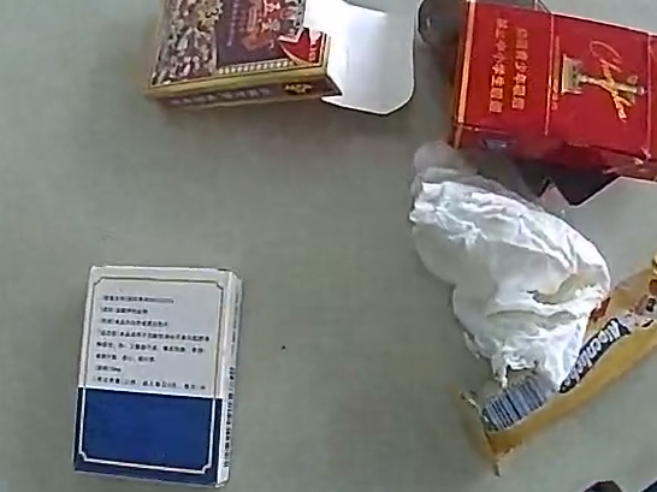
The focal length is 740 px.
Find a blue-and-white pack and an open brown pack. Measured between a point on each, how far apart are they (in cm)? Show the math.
Blue-and-white pack: at (157, 375), depth ≈ 28.5 cm
Open brown pack: at (247, 51), depth ≈ 29.0 cm
Difference across the image ≈ 13.5 cm
Depth difference = 29.0 - 28.5 = 0.5 cm
Distance = √(difference across the image² + depth difference²) = √(13.5² + 0.5²) = 13.5 cm
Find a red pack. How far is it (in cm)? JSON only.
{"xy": [566, 89], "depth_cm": 25.5}
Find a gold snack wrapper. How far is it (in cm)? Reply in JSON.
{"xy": [587, 357], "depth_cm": 25.9}
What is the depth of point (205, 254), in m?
0.31
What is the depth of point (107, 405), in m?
0.28
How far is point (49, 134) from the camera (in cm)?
33.4
